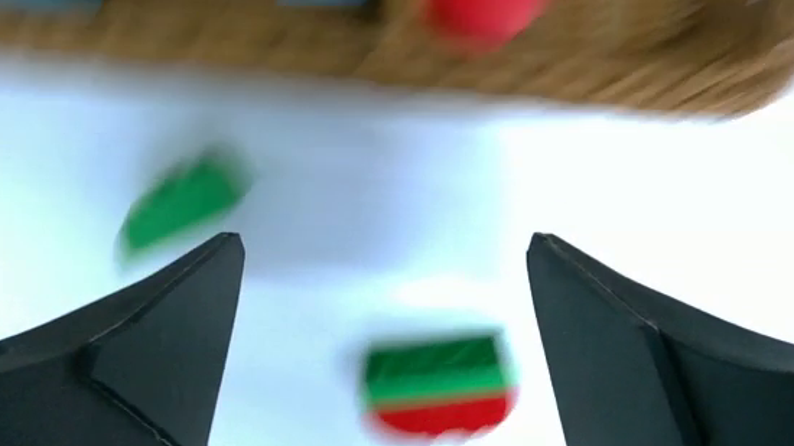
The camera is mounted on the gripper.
> Is the wicker tray located at 683,10 farther from the left or right edge of the photo?
left
> Pulling the wicker tray located at 683,10 to centre it in the picture: is the trailing edge its left or right side?
right
> Relative to the green lego located at 199,191, which way, right or left in the camera view, is the gripper's sideways misalignment?
right
